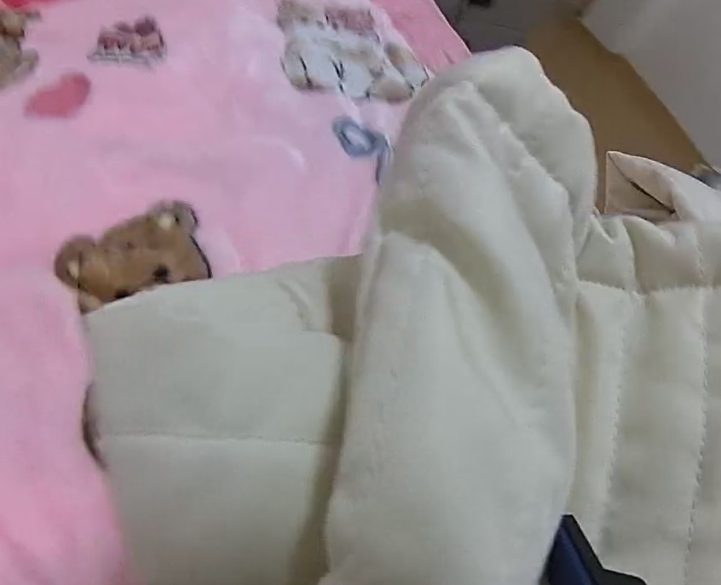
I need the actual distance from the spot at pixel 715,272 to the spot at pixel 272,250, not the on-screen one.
323 mm
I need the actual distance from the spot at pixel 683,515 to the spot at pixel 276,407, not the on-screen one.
112 mm
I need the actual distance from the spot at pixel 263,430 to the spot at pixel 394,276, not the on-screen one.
37 mm
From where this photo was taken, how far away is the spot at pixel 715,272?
140 mm
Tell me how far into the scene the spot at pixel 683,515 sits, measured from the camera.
113 mm
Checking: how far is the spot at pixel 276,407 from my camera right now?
90 mm
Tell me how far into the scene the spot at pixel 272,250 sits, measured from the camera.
407 mm
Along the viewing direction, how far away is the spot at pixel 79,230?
371 mm
